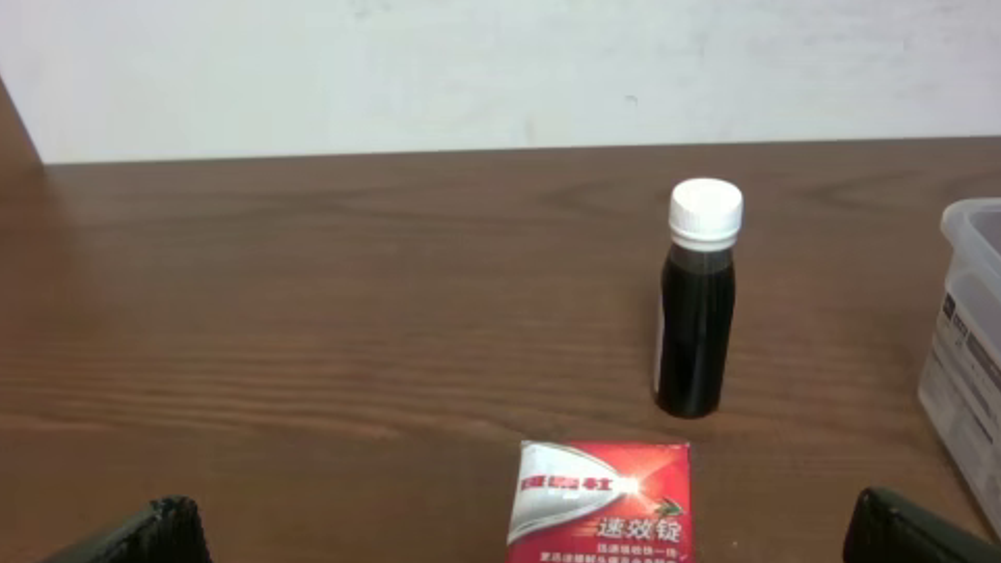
The white cap less wide than 1.2 centimetres? -> nope
The bottle less wide than 2 centimetres? -> nope
Let me know the depth of the bottle. Give it in centimetres. A rough figure will do. -> 30 centimetres
Give me the direct distance from the white printed sticker at (x=991, y=429) to the white cap at (x=705, y=200). Give it in centimetres. A rough figure will do. -> 15 centimetres
